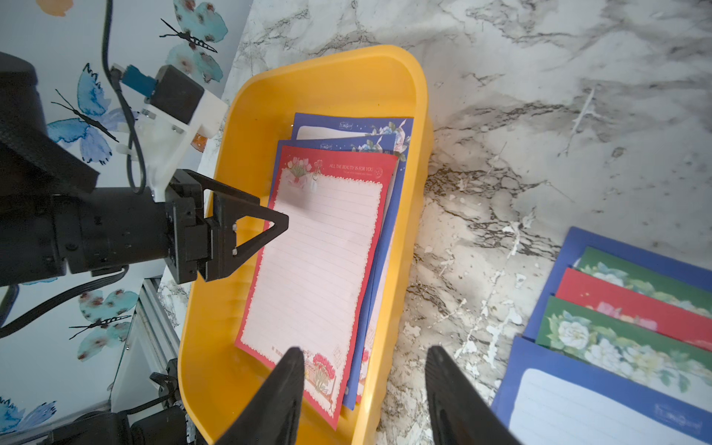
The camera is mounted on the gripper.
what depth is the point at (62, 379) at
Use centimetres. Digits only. 48.9
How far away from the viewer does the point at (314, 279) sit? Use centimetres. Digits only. 27.6
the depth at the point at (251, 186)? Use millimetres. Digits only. 317
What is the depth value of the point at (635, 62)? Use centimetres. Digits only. 16.5
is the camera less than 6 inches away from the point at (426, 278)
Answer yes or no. no
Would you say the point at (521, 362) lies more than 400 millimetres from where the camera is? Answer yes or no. no
